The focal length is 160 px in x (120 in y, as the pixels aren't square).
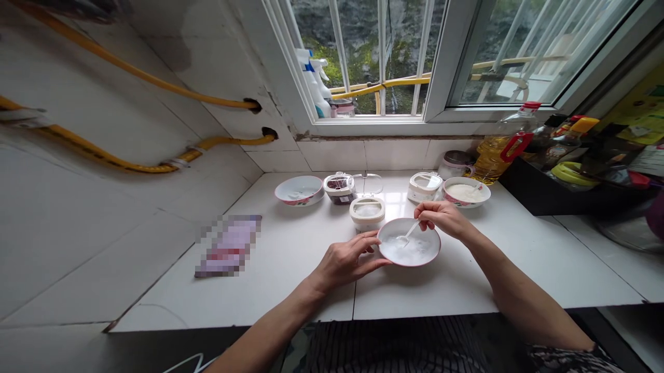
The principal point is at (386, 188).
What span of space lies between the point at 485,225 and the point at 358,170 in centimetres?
44.2

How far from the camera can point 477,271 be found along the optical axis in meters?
0.315

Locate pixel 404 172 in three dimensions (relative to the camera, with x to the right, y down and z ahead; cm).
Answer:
(6.2, -7.1, 55.9)

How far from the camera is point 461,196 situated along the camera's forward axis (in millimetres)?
419

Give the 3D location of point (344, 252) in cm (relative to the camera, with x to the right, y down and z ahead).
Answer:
(-6.5, 13.6, 25.7)

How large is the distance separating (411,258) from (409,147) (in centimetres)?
40.2

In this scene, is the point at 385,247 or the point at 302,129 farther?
the point at 302,129

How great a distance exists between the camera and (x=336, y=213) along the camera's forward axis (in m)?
0.423

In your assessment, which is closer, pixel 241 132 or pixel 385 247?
pixel 385 247

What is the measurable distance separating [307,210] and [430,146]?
440 millimetres

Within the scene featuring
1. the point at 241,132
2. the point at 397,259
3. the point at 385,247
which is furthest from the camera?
the point at 241,132

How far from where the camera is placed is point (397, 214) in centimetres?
44.4

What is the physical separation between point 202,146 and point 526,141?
76.1cm

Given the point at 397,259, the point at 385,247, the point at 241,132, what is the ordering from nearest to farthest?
the point at 397,259, the point at 385,247, the point at 241,132

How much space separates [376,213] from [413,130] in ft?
1.132

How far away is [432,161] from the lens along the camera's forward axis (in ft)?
1.833

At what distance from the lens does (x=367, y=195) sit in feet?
1.231

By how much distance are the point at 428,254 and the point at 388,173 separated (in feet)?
1.137

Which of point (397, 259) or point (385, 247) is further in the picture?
point (385, 247)

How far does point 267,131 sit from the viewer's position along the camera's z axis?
1.476 ft

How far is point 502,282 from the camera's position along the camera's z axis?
0.796 ft

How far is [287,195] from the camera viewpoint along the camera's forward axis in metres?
0.456

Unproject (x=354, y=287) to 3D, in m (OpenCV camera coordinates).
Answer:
(-0.057, 0.237, 0.291)
